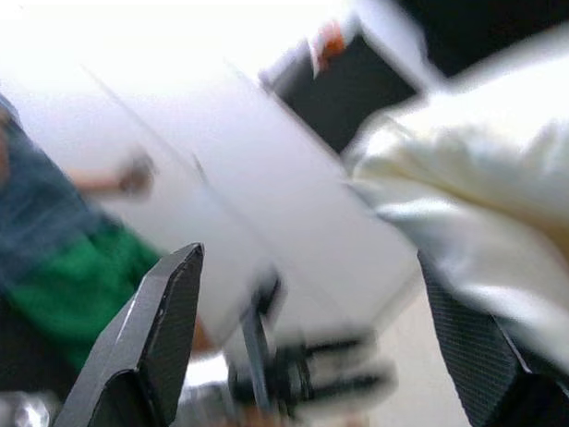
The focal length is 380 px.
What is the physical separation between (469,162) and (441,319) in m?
0.04

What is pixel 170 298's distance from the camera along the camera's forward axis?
8.0 centimetres

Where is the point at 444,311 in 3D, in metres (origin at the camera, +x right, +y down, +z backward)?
(0.035, 0.021, -0.082)

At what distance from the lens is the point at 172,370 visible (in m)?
0.08

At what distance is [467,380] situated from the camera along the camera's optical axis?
0.08m

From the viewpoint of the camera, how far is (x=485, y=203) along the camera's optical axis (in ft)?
0.23

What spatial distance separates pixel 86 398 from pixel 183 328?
0.03 metres

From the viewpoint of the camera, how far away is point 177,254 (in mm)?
99

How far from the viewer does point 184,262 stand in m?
0.09

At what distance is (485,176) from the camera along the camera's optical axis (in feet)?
0.22

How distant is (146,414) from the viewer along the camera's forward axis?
0.07m

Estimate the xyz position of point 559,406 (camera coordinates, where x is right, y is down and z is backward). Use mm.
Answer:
(44, 31, -62)

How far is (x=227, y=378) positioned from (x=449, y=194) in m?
0.26

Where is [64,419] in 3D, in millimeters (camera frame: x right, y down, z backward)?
(-36, 33, -61)

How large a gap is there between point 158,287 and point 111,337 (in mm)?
14

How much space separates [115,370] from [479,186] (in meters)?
0.07

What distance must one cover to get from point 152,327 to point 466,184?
0.07m

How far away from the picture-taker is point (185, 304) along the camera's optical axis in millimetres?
90
